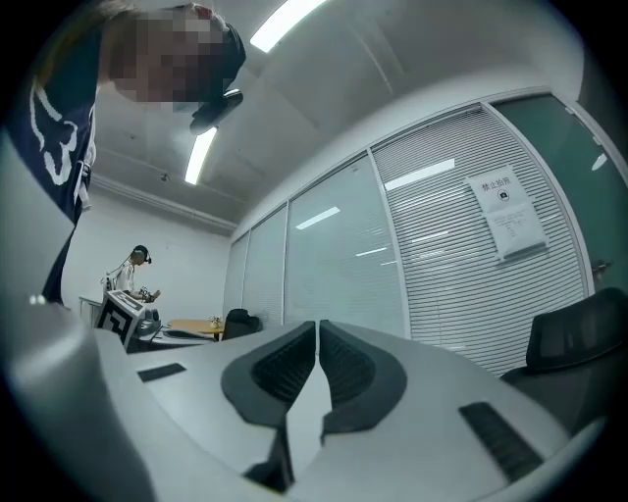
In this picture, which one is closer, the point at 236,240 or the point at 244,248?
the point at 244,248

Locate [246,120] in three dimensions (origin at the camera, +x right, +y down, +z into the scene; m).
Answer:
(-1.105, -2.057, 1.765)

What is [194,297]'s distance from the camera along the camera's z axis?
7.988 feet

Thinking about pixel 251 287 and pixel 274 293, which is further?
pixel 251 287

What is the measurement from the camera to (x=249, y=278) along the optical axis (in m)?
2.072

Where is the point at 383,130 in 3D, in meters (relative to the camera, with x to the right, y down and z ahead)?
(0.601, -1.092, 1.073)

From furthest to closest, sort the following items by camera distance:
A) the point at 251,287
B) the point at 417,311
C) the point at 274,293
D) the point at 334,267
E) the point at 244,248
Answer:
the point at 244,248, the point at 251,287, the point at 274,293, the point at 334,267, the point at 417,311

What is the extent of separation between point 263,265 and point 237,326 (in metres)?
0.841

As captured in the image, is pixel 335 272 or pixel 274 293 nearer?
pixel 335 272

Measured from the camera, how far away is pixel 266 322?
5.073 feet

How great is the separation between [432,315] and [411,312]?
110 millimetres

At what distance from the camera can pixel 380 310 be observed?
31.80 inches

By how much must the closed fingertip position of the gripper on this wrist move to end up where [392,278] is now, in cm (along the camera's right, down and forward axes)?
(44.9, 11.2, 69.8)

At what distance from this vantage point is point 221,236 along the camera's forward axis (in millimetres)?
3228

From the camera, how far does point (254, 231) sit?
7.838 ft

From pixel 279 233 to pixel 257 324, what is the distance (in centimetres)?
112.0

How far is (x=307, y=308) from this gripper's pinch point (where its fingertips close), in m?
1.166

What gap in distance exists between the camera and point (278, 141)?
216.1 cm

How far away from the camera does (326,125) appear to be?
176.8 centimetres

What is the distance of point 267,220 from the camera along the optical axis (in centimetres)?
214.6

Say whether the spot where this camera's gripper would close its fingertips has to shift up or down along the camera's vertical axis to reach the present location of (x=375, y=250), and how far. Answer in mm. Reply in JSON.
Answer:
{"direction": "up", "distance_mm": 54}

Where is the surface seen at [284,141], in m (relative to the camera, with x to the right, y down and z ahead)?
(-0.561, -1.857, 2.172)

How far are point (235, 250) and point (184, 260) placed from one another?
43.92 inches

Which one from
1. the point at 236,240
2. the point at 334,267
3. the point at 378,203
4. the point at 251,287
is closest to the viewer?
the point at 378,203

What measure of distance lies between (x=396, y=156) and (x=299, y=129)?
1.818 metres

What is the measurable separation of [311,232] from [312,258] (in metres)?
0.251

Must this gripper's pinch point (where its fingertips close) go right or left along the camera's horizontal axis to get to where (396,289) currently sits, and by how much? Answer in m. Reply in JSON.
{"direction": "right", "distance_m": 0.462}
